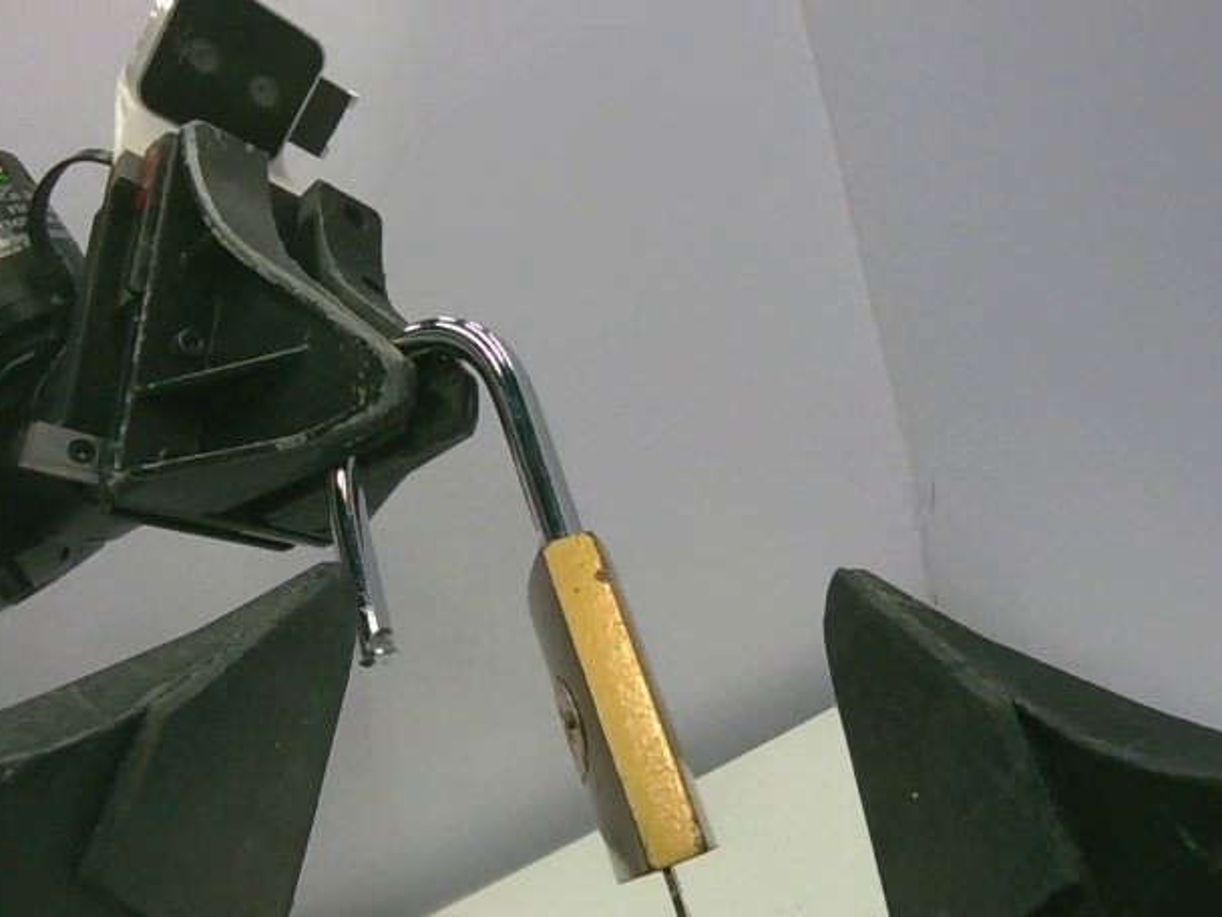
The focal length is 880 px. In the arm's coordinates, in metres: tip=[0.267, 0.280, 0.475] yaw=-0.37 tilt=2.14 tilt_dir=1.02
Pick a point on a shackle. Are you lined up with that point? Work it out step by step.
Shackle: pixel (515, 433)
Going straight down, the gripper lands at: (589, 588)
Error right in the picture ≈ -0.005 m
Error up in the picture ≈ 0.009 m
Picture right, in the arm's axes = (cos(yaw), sin(yaw)) = (cos(-0.37), sin(-0.37)) = (0.932, -0.362)
Picture up, in the arm's axes = (-sin(yaw), cos(yaw)) = (0.362, 0.932)
Move = error right × picture right + error up × picture up = -0.005 × (0.932, -0.362) + 0.009 × (0.362, 0.932) = (-0.001, 0.010) m
New position = tip + move = (0.267, 0.280) + (-0.001, 0.010) = (0.266, 0.290) m
Distance to move = √((-0.001)² + 0.010²) = 0.010 m
Lined up (within 0.02 m)? 0.010 < 0.02, so yes
